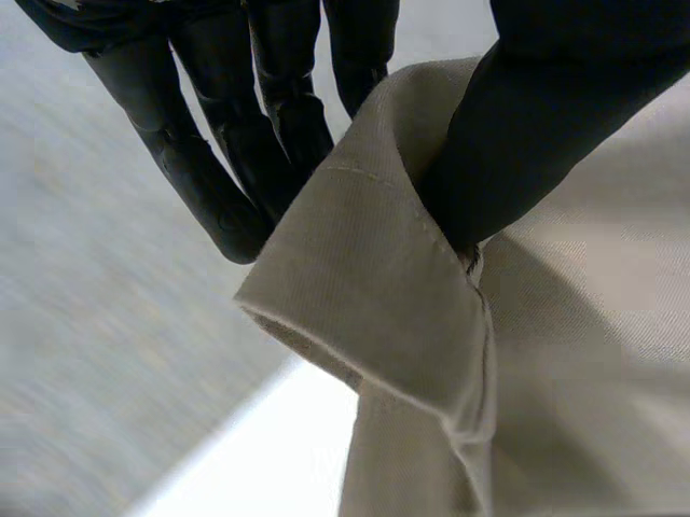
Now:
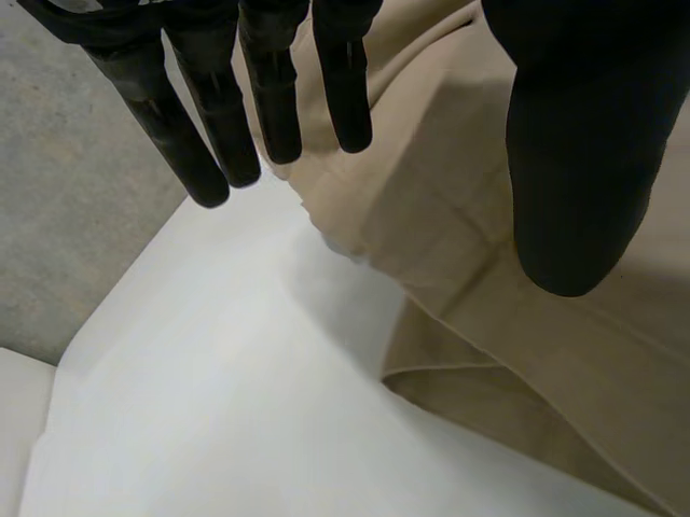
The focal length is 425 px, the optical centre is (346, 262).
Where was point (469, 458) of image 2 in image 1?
out of view
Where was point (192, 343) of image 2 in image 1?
out of view
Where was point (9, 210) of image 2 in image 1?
[112, 417]
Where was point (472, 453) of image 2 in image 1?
out of view
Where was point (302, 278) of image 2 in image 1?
out of view
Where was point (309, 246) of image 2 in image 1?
out of view
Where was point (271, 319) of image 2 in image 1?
out of view
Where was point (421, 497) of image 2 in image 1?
out of view
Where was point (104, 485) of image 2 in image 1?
out of view
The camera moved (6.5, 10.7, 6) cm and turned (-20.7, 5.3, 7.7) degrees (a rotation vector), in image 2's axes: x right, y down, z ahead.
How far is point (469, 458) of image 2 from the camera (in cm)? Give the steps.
Match in image 1: out of view, so can't triangulate
Depth by eye ≈ 14.4 cm
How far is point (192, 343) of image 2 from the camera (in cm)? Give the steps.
Match in image 1: out of view, so can't triangulate
Depth by eye ≈ 32.7 cm
